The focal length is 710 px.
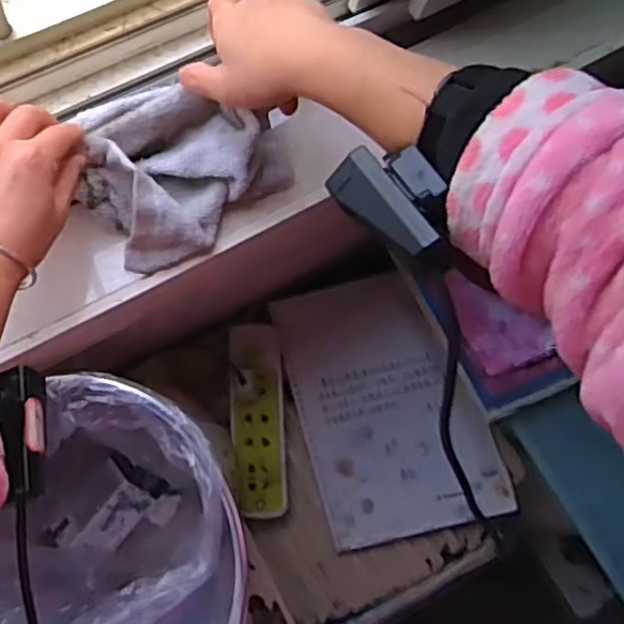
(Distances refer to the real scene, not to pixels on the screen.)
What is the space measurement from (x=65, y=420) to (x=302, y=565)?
39.6cm

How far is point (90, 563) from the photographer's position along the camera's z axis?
1.969 feet

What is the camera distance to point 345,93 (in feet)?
1.25

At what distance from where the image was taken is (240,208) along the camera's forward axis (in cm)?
51.3

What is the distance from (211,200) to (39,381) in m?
0.18

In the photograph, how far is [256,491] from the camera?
77.3 cm

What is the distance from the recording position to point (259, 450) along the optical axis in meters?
0.78

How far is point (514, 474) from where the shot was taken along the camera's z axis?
84.2 centimetres

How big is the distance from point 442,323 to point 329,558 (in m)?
0.27

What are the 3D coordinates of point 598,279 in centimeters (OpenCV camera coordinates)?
(10.9, -1.6, 31.0)

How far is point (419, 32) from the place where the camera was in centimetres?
58.6

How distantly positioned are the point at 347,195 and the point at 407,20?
10.69 inches

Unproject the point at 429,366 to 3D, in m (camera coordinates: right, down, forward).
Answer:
(0.118, 0.050, 0.827)

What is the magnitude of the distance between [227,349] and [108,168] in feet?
1.13

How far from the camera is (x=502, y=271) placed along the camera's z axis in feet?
1.14

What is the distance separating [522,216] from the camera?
1.043 ft

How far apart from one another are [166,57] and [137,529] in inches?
18.04

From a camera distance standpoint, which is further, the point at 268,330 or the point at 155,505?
the point at 268,330

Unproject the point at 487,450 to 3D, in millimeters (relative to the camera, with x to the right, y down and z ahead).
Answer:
(167, 129, 809)
